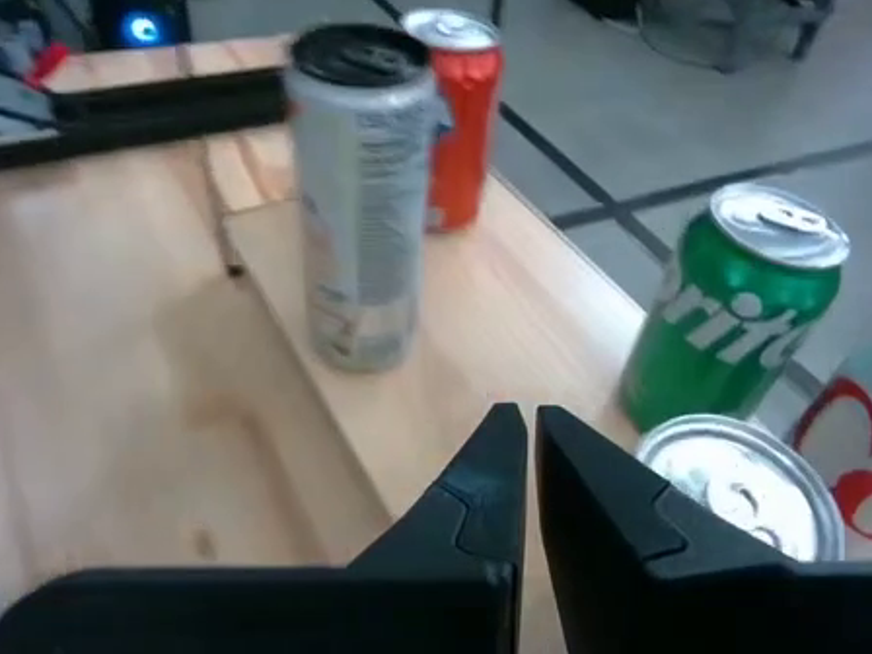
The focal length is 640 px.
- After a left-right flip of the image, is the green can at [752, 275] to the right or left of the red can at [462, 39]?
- Left.
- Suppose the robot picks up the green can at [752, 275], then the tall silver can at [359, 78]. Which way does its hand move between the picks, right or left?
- Left.
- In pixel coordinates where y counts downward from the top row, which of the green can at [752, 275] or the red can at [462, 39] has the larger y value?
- The green can.
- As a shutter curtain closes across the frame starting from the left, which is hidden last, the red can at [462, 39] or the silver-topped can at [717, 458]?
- The silver-topped can.
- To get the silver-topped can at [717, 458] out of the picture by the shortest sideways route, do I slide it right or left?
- Right.
